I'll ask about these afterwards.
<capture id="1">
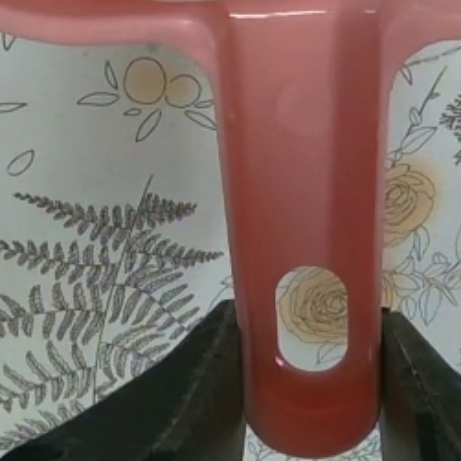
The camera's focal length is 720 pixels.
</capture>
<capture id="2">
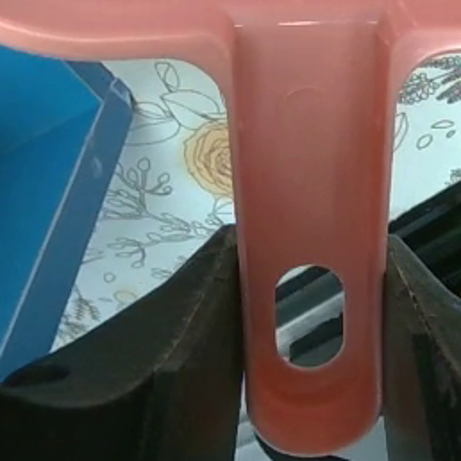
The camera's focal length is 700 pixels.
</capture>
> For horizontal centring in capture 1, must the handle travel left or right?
Left.
